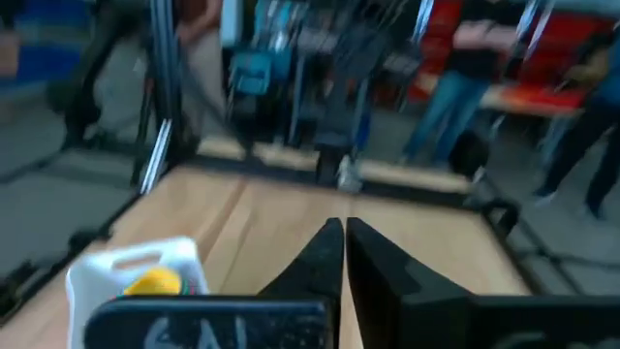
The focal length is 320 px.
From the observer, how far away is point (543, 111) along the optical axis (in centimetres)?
228.8

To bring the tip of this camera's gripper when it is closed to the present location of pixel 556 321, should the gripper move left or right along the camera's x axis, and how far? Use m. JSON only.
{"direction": "right", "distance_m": 0.017}

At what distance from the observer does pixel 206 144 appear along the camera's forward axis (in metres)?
0.80

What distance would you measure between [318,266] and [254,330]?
0.04m

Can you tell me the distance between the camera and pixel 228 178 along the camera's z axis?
71.3 centimetres

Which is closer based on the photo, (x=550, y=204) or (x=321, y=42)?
(x=321, y=42)

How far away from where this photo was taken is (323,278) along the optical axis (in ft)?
0.21

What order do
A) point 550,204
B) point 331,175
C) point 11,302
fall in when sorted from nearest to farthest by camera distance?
point 11,302 < point 331,175 < point 550,204

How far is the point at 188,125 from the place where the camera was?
732 millimetres

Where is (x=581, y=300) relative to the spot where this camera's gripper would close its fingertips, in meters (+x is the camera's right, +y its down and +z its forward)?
(0.019, -0.005, -0.075)

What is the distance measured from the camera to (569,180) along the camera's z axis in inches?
113.73

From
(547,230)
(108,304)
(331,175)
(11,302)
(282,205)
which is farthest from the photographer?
(547,230)

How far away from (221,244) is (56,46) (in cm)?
246.0

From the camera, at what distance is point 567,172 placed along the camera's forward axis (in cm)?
229.8

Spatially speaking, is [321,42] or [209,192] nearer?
[321,42]

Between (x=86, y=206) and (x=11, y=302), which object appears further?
(x=86, y=206)

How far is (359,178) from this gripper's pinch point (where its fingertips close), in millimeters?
628

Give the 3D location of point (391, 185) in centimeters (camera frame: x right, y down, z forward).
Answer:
(18.4, 2.1, 72.2)

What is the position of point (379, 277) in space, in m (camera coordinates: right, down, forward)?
(0.015, 0.022, 0.068)

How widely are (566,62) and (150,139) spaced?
359.0 cm

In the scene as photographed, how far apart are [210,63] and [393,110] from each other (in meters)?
2.11

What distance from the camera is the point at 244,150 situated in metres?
0.78

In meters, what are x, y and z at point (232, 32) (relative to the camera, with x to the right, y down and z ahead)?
(-0.525, -0.958, 2.082)

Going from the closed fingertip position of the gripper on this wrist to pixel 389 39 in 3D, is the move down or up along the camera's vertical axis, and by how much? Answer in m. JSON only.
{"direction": "up", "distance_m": 0.204}

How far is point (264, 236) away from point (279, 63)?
180.8 centimetres

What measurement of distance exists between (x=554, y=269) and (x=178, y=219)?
207.3cm

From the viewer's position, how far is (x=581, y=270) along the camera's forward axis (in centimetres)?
179.2
